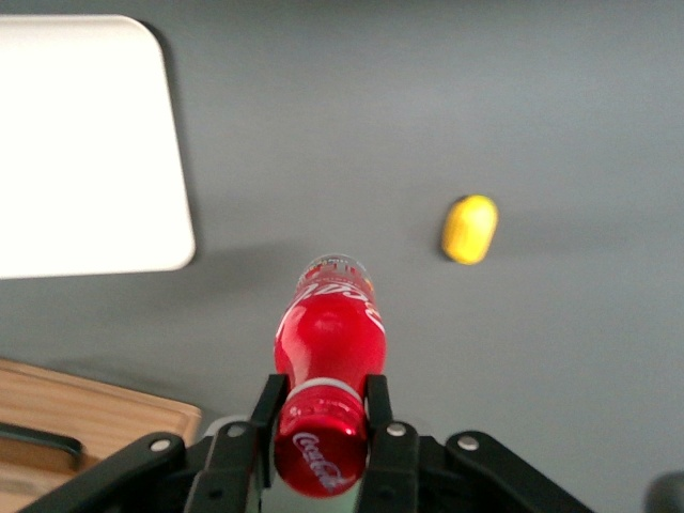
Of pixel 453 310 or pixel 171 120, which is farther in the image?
pixel 453 310

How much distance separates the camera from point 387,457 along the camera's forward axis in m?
0.095

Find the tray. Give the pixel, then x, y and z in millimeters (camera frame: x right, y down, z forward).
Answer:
(86,139), at (-278, -125, 435)

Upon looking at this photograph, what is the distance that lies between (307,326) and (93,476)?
9.0 cm

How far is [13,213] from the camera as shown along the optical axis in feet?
1.498

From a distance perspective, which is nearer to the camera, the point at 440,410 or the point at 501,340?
the point at 501,340

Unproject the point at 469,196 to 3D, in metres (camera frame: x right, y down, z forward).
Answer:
(0.147, -0.073, 0.492)

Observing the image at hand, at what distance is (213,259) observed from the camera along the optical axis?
496 mm

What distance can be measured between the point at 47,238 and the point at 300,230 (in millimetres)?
291

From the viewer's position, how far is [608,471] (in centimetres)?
68.9

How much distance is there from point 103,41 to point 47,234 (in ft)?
0.735

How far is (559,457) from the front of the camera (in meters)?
0.668

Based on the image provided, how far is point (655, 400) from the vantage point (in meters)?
0.638

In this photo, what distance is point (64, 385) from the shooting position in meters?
0.524

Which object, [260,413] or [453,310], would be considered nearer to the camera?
[260,413]

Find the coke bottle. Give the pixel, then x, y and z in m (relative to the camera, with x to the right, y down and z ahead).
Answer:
[329, 342], at (-0.007, 0.033, 0.159)

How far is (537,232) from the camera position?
51.8 cm

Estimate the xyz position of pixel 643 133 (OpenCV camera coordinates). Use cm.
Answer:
(35.1, -14.7, 48.2)

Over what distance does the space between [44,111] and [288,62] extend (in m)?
0.257
